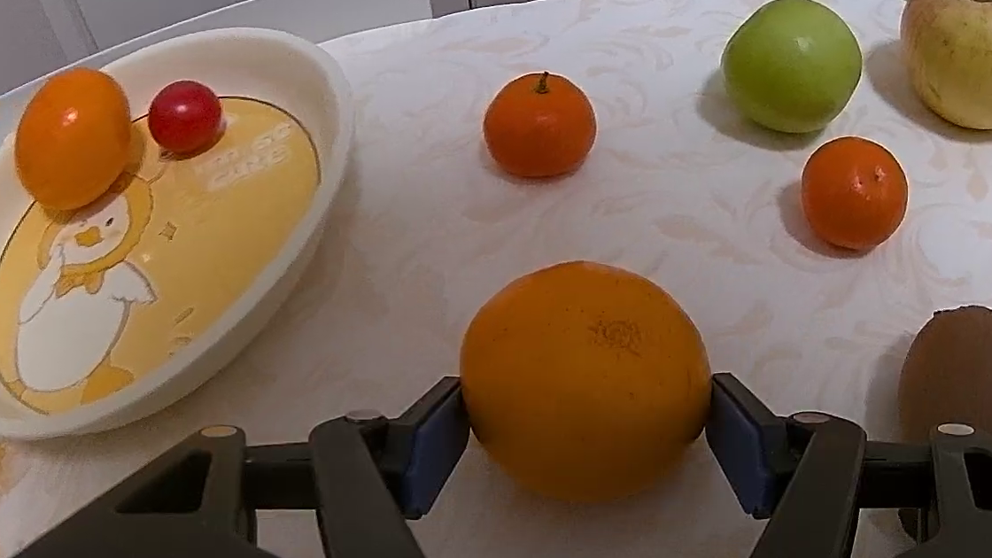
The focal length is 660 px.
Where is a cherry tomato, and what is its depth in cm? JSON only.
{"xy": [187, 115], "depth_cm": 23.1}
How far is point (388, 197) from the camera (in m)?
0.232
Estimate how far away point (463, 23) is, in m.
0.299
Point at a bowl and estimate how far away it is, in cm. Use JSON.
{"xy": [89, 320], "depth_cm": 18.8}
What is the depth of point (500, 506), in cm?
15.9
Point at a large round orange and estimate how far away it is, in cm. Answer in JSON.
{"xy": [585, 375], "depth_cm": 12.6}
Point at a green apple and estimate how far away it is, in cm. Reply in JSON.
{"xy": [792, 64], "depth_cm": 21.9}
